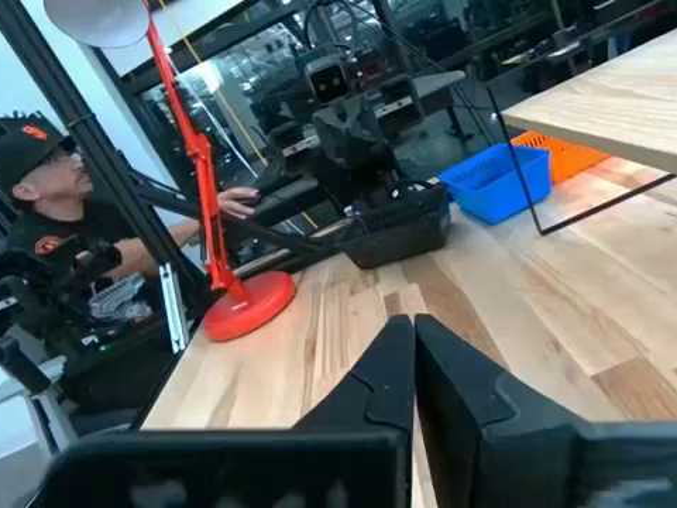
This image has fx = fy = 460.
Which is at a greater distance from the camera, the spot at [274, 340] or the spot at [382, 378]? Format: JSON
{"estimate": "spot at [274, 340]"}

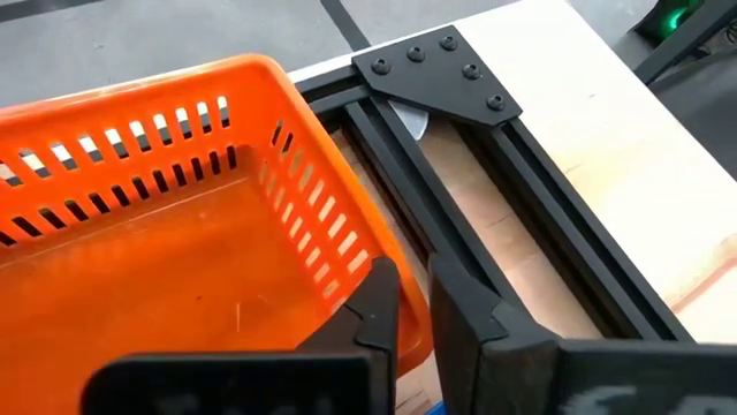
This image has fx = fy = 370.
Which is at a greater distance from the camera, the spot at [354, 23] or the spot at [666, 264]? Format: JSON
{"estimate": "spot at [354, 23]"}

